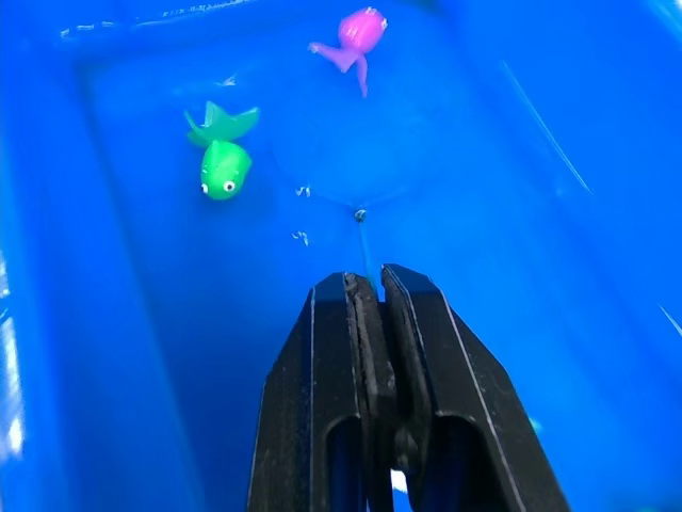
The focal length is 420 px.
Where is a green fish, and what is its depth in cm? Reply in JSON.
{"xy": [226, 164], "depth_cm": 13.9}
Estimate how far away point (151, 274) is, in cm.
13.7
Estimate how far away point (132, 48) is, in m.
0.163
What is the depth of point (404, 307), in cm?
7.2
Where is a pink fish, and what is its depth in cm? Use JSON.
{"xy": [360, 31], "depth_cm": 16.8}
